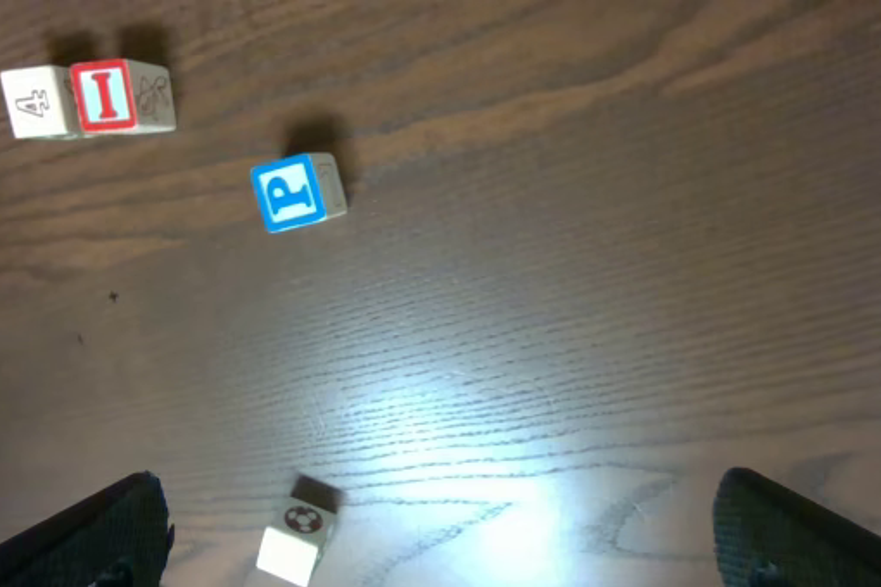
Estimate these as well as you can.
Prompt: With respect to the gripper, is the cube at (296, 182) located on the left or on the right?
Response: Left.

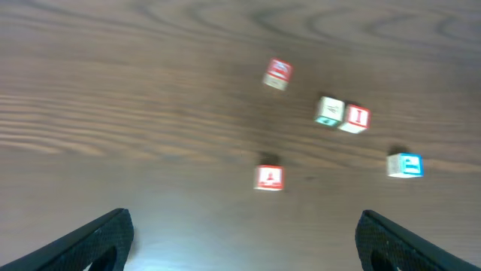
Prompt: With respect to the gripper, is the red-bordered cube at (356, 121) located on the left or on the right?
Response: Right.

